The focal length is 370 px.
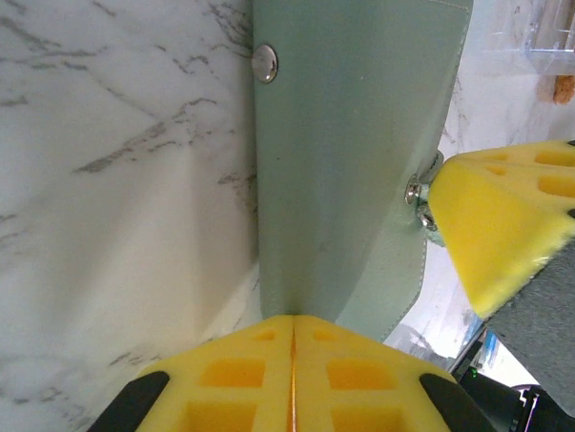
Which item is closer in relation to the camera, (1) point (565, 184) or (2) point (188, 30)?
(2) point (188, 30)

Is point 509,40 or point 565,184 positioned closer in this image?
point 565,184

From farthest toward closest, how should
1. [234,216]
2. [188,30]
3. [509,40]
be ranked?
[509,40], [234,216], [188,30]

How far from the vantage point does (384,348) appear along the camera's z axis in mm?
73

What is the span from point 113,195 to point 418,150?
81mm

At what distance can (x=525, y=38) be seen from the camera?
278 millimetres

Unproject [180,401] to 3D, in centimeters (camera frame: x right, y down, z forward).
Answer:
(-1.7, 2.9, 5.8)

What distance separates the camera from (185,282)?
7.9 centimetres

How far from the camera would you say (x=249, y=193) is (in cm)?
8.7

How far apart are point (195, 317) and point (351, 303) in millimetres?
45

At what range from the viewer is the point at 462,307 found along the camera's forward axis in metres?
0.36

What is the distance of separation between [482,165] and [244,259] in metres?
0.07

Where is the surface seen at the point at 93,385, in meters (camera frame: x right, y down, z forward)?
(-0.035, 0.031, 0.068)

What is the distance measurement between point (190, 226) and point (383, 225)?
5.5cm

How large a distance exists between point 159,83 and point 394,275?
9.3 cm

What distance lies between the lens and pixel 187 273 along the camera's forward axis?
0.258ft

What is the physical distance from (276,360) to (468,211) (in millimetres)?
62

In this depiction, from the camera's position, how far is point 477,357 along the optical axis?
484 millimetres

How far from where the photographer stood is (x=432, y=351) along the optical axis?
0.985 ft

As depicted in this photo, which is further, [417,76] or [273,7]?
[417,76]

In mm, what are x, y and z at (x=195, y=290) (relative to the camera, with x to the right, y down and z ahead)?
(-20, 16, 82)

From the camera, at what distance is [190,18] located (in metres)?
0.07

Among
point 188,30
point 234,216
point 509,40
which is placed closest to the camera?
point 188,30
